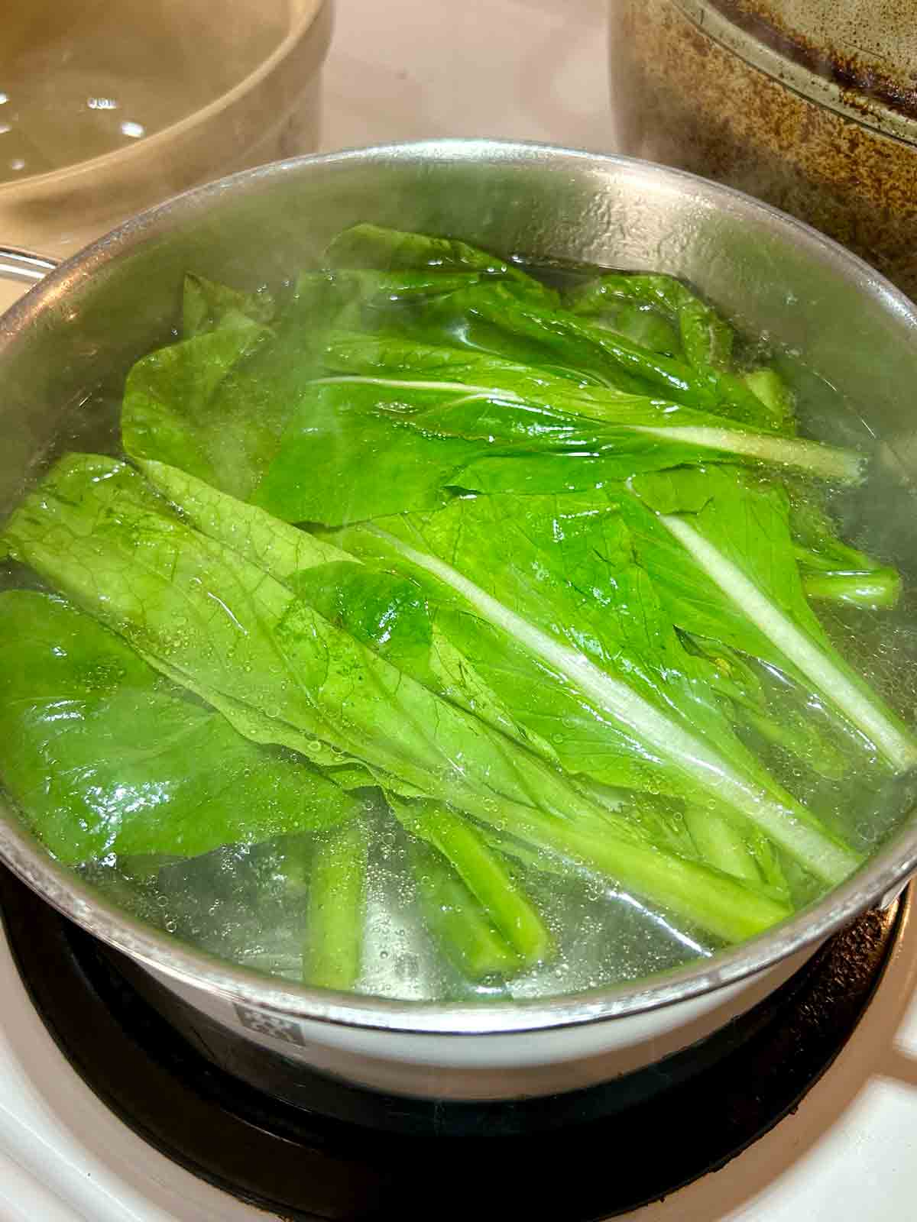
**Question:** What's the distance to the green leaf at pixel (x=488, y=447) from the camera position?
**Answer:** 40.5 cm

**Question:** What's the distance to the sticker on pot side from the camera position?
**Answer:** 32.9 cm

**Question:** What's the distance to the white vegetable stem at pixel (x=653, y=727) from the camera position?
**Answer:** 36.6 cm

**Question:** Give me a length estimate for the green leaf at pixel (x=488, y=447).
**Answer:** 14.6 cm

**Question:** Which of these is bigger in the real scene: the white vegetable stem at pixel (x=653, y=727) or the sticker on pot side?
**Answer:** the white vegetable stem

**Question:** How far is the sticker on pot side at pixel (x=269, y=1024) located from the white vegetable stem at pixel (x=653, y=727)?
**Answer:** 10.7 cm

